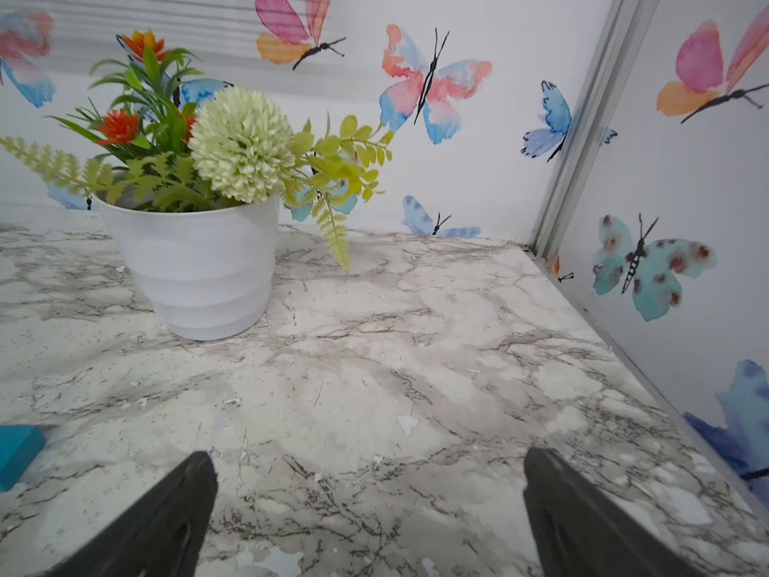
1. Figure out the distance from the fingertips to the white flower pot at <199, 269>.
18.6 cm
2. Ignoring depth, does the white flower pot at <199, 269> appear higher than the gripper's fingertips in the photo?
yes
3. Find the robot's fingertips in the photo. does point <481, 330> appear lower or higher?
higher
